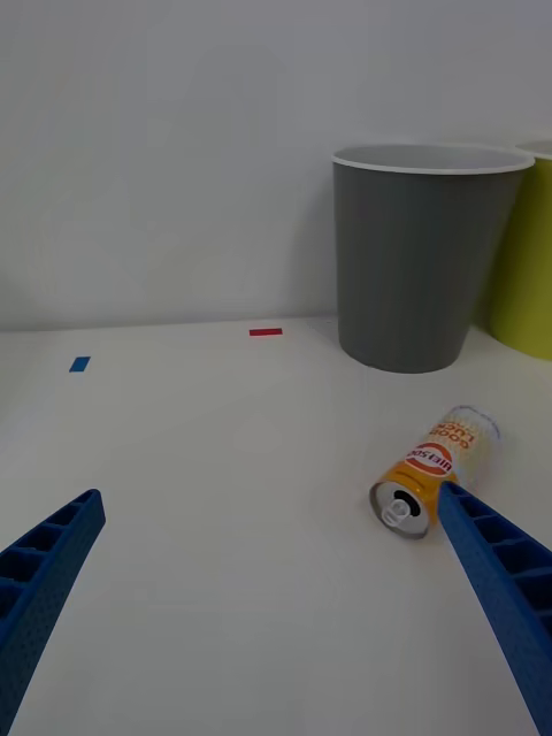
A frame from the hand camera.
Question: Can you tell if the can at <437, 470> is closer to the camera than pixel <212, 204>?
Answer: Yep.

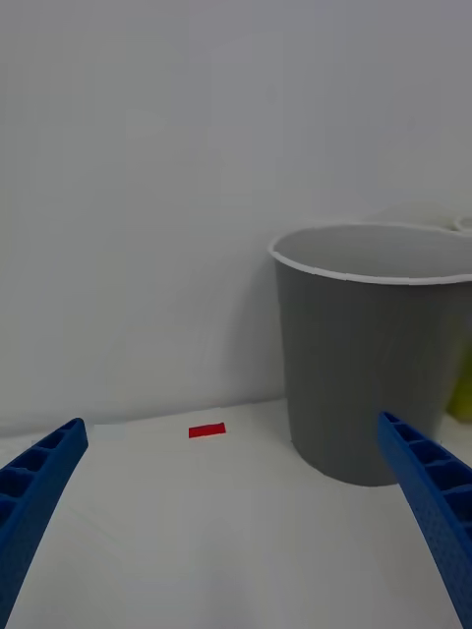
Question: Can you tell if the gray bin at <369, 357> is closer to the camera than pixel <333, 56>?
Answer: Yep.

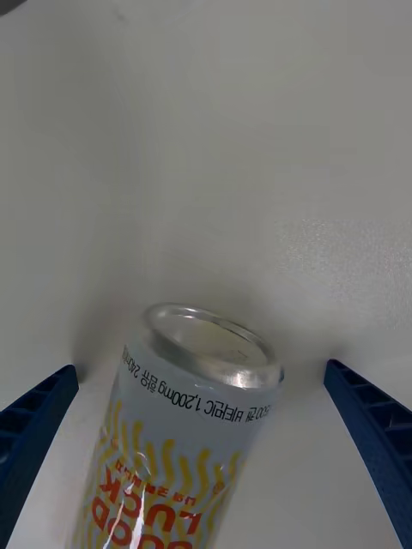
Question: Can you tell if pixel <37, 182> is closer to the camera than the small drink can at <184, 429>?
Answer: Nope.

